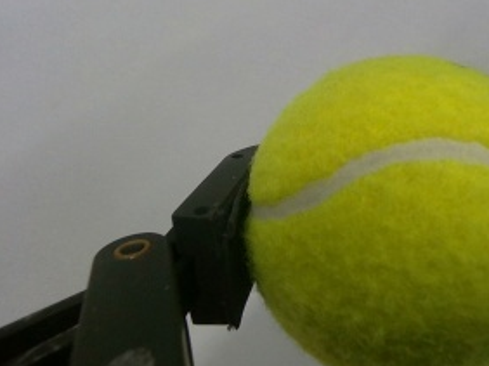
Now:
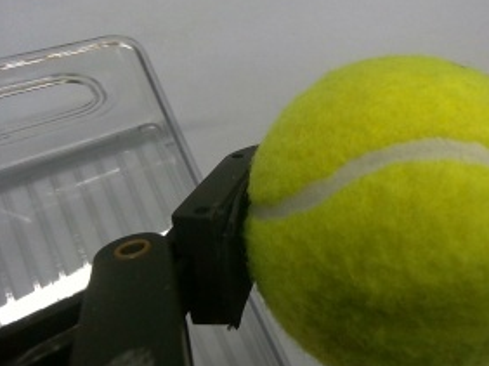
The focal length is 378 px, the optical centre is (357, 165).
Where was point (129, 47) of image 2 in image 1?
out of view
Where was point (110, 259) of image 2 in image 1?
on the gripper
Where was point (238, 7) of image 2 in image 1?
out of view
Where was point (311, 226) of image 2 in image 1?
moved
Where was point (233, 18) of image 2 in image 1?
out of view
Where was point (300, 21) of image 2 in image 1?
out of view
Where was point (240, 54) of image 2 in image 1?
out of view
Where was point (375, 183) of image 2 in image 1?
moved
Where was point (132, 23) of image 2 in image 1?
out of view
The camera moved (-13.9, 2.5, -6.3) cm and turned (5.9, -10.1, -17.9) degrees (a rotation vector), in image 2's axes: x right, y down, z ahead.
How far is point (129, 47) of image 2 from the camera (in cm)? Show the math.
Same point in image 1: out of view, so can't triangulate
Depth ≈ 15.1 cm
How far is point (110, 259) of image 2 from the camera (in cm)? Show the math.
Same point in image 1: it moves with the camera, so can't triangulate
Depth ≈ 6.6 cm
